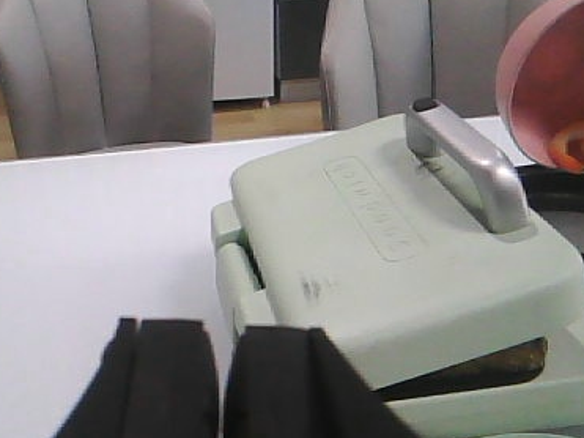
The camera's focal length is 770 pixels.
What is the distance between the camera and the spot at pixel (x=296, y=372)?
about 10.4 cm
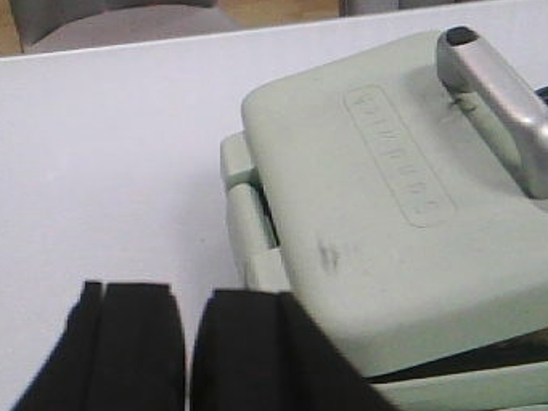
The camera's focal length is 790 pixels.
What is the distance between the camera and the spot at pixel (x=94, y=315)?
about 10.3 cm
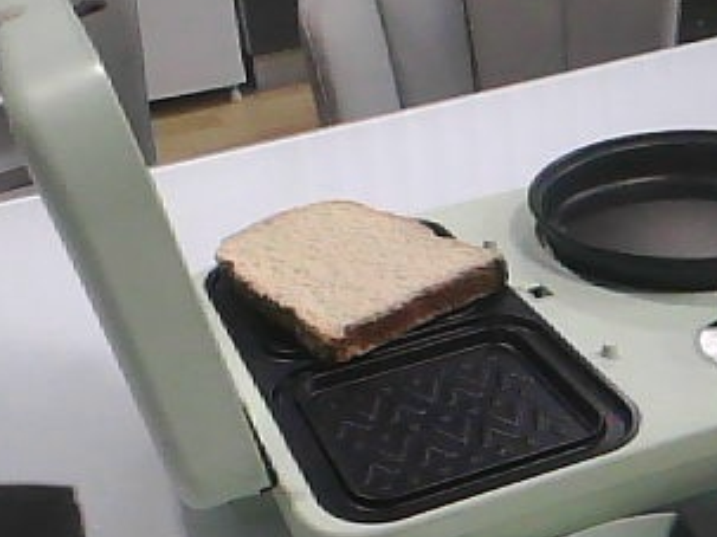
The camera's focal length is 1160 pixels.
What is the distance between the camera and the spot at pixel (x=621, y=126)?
about 91.8 cm
